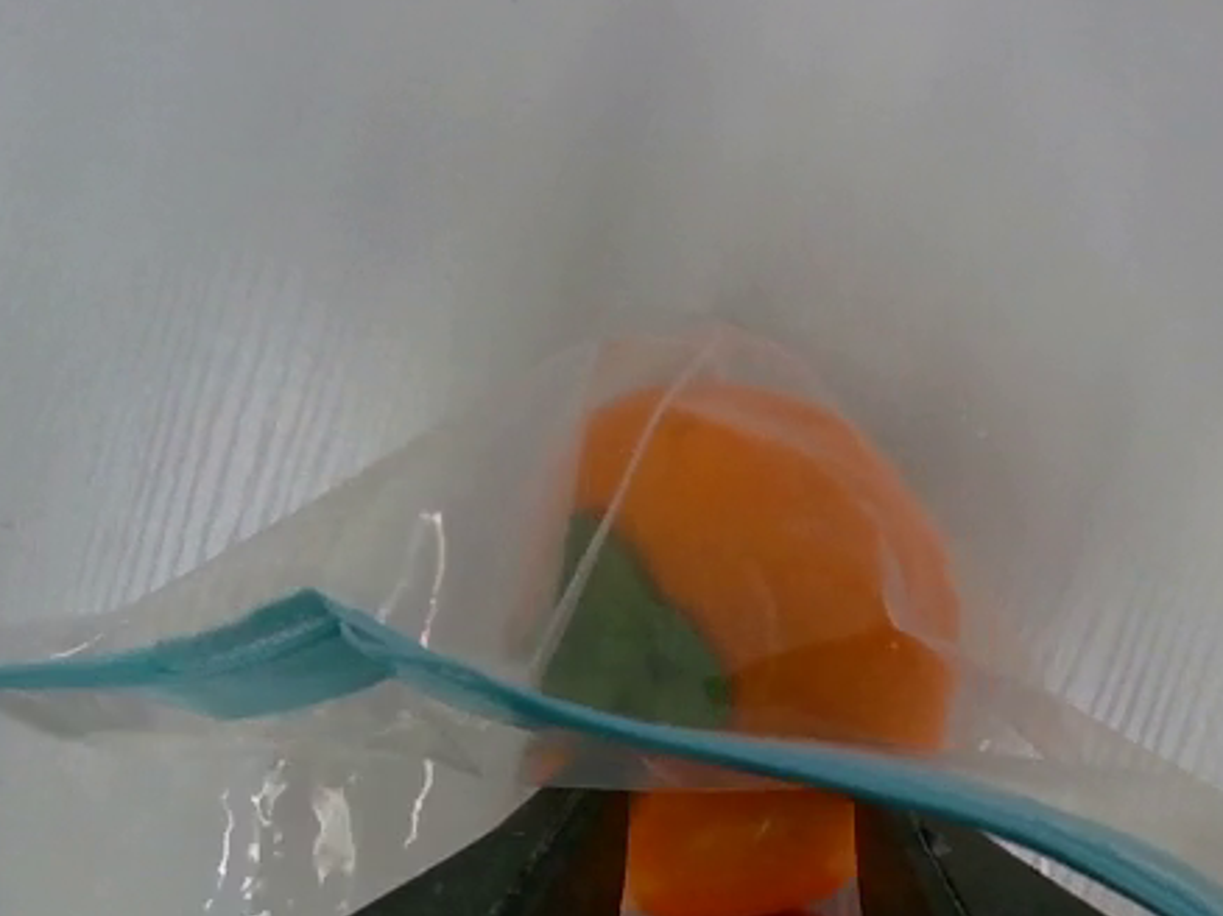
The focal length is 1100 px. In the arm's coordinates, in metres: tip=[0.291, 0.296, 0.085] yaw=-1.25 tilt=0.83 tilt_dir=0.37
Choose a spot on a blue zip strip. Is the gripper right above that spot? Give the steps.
Blue zip strip: at (216, 677)
Going straight down, the gripper lands at: (758, 704)
Offset right in the picture ~ -0.106 m
Offset up in the picture ~ 0.005 m
Picture right, in the arm's axes = (cos(yaw), sin(yaw)) = (cos(-1.25), sin(-1.25)) = (0.315, -0.949)
Picture up, in the arm's axes = (-sin(yaw), cos(yaw)) = (0.949, 0.315)
Move = offset right * picture right + offset up * picture up = -0.106 * (0.315, -0.949) + 0.005 * (0.949, 0.315) = (-0.029, 0.102) m
Target = tip + move = (0.291, 0.296) + (-0.029, 0.102) = (0.262, 0.398) m
Length of the move = sqrt((-0.029)**2 + 0.102**2) = 0.106 m
Lined up (within 0.02 m)? 0.106 >= 0.02, so no
